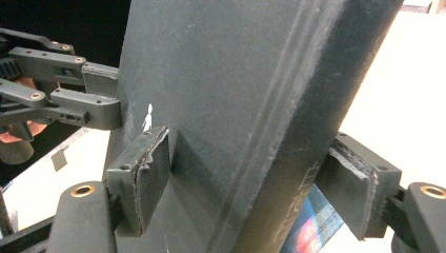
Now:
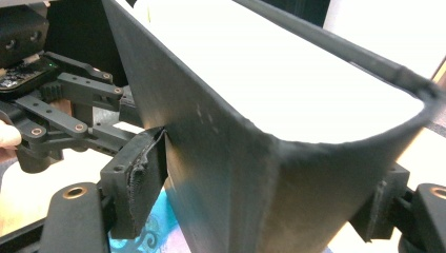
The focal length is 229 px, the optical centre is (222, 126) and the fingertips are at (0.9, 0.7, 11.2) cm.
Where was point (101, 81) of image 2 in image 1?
[60, 53]
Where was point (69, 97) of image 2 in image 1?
[30, 74]
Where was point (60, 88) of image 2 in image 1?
[14, 63]
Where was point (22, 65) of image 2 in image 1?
out of view
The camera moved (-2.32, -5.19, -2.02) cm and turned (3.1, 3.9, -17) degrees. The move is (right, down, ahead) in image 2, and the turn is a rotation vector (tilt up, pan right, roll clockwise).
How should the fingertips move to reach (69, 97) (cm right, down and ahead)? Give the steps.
Match in image 1: (30, 74)
Lens distortion: small
Without the rotation = (30, 74) rotated by (-3.1, -3.9, 17) degrees = (29, 26)
Parallax in y = 26 - 97 = -71 px
Pixels from centre = 26 - 126 = -100 px
Depth = (focal length * move down - pixels from centre * move ahead) / parallax = (229 * (-5.19) - (-100) * (-2.02)) / (-71) = (-1188.51 - 202) / (-71) = -1390.51 / (-71) = 19.6 cm
Right of the camera = (x - centre x) * depth / focal length = (69 - 222) * 19.6 / 229 = -13.1 cm
Down from the camera = (y - centre y) * depth / focal length = (97 - 126) * 19.6 / 229 = -2.5 cm
From the fingertips = (right, down, depth) - fingertips = (-13.1, -2.5, 19.6) - (0.9, 0.7, 11.2) = (-14.0, -3.2, 8.4) cm
Is that point where the fingertips would close? no
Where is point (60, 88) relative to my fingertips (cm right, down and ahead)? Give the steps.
Match in image 1: (14, 63)
Lens distortion: small
Without the rotation = (14, 63) rotated by (-3.1, -3.9, 17) degrees = (16, 10)
Parallax in y = 10 - 88 = -78 px
Pixels from centre = 10 - 126 = -116 px
Depth = (focal length * move down - pixels from centre * move ahead) / parallax = (229 * (-5.19) - (-116) * (-2.02)) / (-78) = (-1188.51 - 234.32) / (-78) = -1422.83 / (-78) = 18.2 cm
Right of the camera = (x - centre x) * depth / focal length = (60 - 222) * 18.2 / 229 = -12.9 cm
Down from the camera = (y - centre y) * depth / focal length = (88 - 126) * 18.2 / 229 = -3.0 cm
From the fingertips = (right, down, depth) - fingertips = (-12.9, -3.0, 18.2) - (0.9, 0.7, 11.2) = (-13.8, -3.7, 7.0) cm
Is that point where the fingertips would close? no
